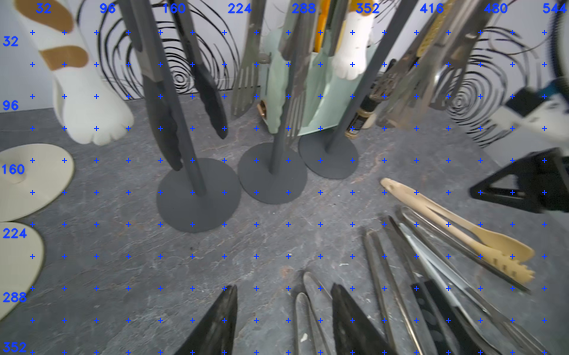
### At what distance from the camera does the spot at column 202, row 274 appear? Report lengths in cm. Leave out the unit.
29.3

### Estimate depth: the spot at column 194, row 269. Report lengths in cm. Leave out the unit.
29.4

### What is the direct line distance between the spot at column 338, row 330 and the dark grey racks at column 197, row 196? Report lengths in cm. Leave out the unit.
32.0

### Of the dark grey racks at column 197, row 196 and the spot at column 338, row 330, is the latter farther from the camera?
no

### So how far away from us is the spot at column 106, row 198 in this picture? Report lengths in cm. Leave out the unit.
32.6

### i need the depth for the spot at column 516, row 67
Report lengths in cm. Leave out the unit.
50.0

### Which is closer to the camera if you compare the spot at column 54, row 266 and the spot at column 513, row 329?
spot at column 54, row 266

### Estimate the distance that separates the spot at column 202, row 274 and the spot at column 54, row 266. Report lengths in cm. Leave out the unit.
19.6

